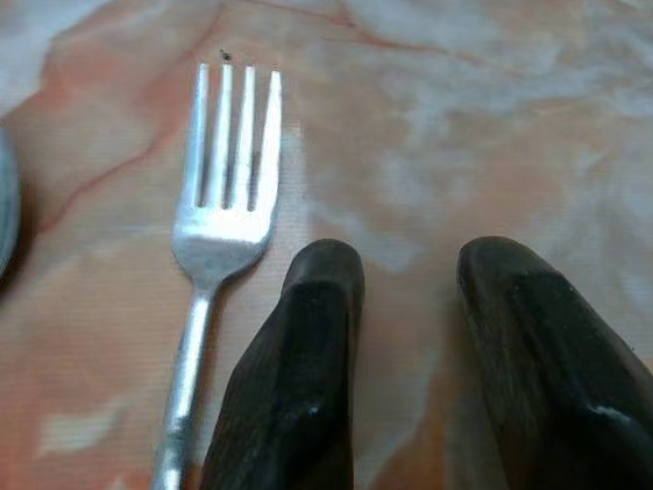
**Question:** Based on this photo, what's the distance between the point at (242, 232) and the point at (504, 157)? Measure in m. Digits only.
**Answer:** 0.079

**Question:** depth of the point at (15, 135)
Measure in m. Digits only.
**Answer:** 0.127

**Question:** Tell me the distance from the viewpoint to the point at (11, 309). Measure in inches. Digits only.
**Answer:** 4.1

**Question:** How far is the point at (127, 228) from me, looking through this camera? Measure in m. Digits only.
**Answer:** 0.116

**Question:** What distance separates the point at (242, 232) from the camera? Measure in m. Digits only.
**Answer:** 0.115

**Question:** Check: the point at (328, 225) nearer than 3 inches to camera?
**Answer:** No

